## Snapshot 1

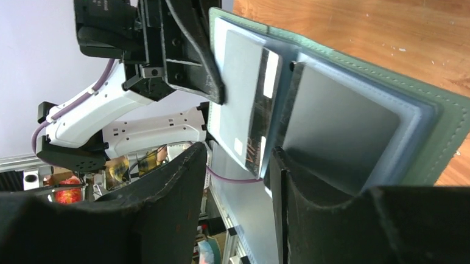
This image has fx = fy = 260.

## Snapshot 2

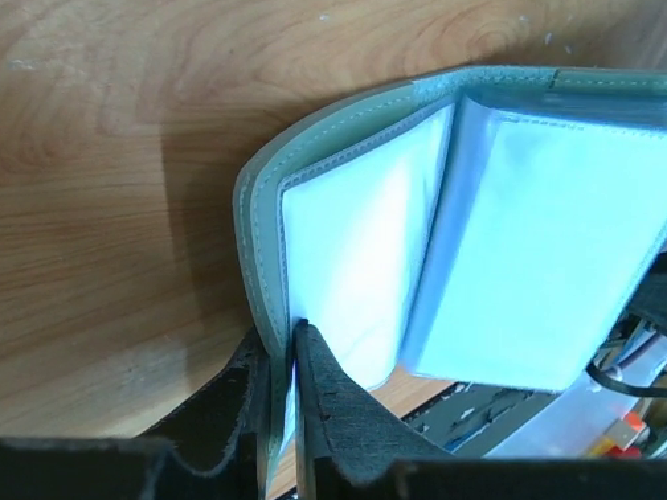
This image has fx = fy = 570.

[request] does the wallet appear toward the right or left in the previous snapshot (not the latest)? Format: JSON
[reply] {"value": "right"}
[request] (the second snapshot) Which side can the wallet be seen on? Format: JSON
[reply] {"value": "right"}
